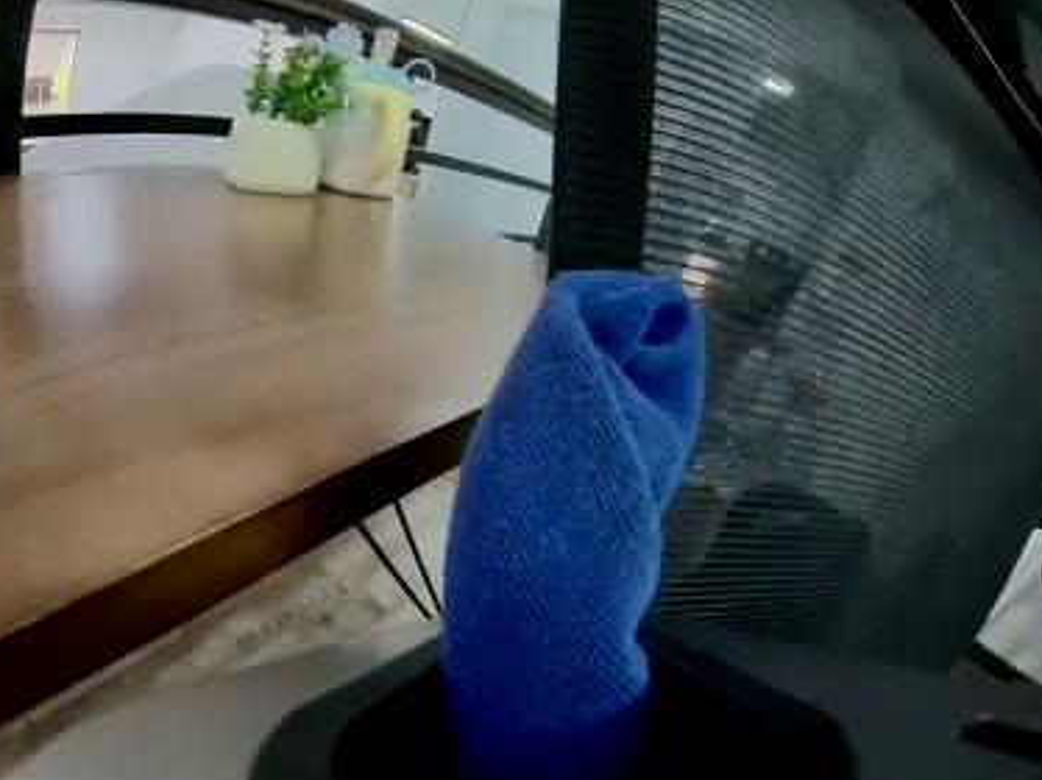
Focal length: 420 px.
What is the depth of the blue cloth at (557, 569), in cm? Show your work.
Actual size: about 3.9 cm
Edge pixels: (447, 560), (655, 578)
Size in pixels = sqrt((655 - 447)^2 + (578 - 560)^2) = 209 px
Distance from the camera = focal length * actual size / size in pixels = 420 * 3.9 / 209 = 7.8 cm
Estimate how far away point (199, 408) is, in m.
0.12
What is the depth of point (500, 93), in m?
0.86
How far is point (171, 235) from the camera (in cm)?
22.1
